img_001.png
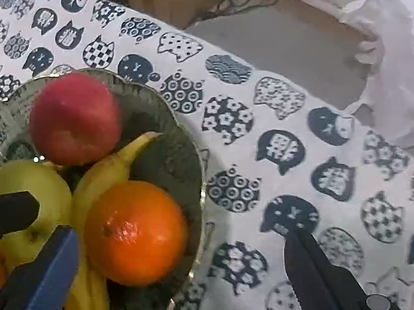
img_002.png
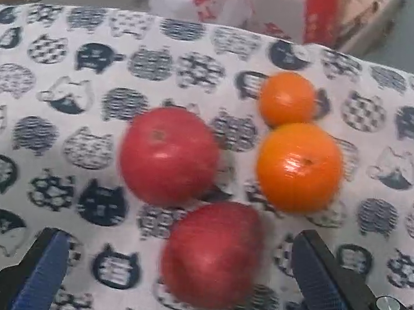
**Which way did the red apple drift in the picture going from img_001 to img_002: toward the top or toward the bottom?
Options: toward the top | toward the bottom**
toward the bottom

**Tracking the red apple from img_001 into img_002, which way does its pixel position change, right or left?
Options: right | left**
right

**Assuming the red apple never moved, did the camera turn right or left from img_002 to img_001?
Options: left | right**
right

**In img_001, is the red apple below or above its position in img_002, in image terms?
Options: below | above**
above

